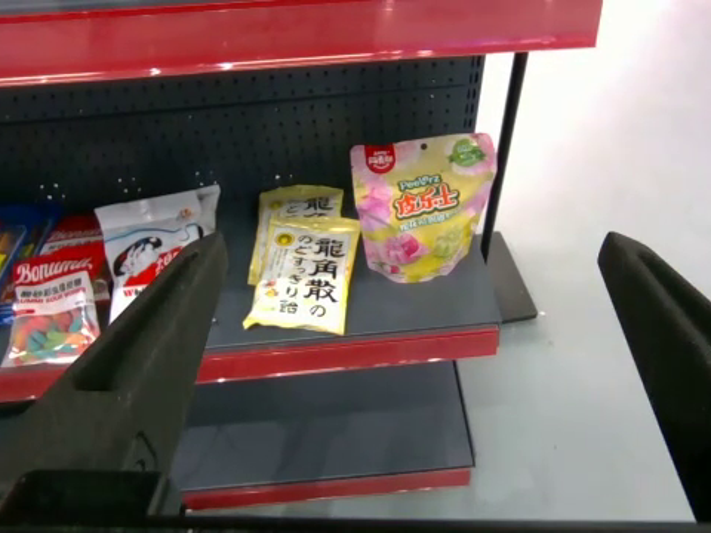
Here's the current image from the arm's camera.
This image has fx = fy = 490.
Q1. Depth of the spot at <645, 62> minus depth of the spot at <505, 453> (m)?
A1. about 0.733 m

Q2. Depth of the spot at <14, 203> minus depth of the spot at <436, 30> (m)?
A2. about 0.501 m

Q3. Depth of the spot at <80, 339> minus depth of the spot at <498, 33> (m)?
A3. about 0.330 m

Q4. What's the distance to the spot at <219, 141> from the camera position (m)?
A4. about 0.769 m

Q5. How far is it from the spot at <498, 33> over to the spot at <219, 141> (m)?
A5. about 0.549 m

Q6. Report the point-to-point distance between the spot at <436, 30> and the spot at <645, 62>. Give it in m.
A6. about 1.964 m

Q7. What's the length of the vector from the spot at <505, 453> to the spot at <14, 203> (m)?
A7. about 1.085 m

